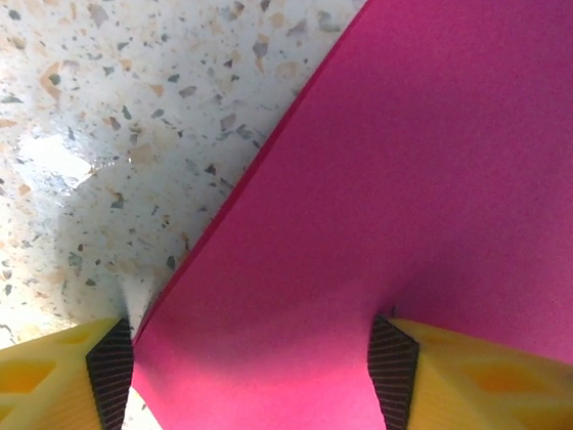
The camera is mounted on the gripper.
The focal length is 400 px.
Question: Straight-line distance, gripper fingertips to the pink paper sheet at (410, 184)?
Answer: Around 4.9 centimetres.

